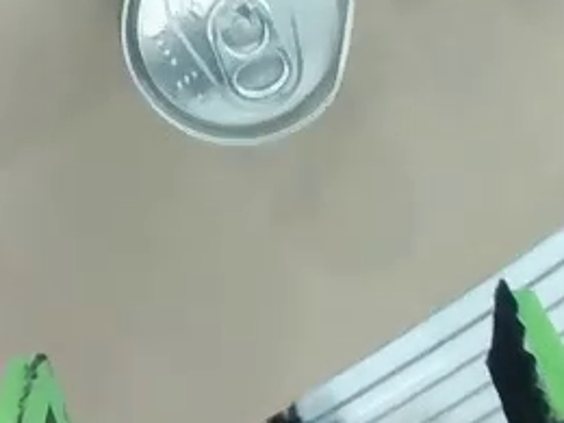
I need to know which is nearer the camera, the point at (157,194) or the point at (296,385). Answer: point at (157,194)
Pick the nearer of the point at (81,66) and the point at (172,326). Answer: point at (81,66)
Checking: how far is the point at (233,276) from my camera right now in centimeters? Digits only. Answer: 33.8
Along the viewing direction, how far away is the point at (235,191) in centimeters? Digits only. Answer: 32.2
How far off is the point at (434,302) from whoever took this picture in centimeters? Digits only. Answer: 36.9
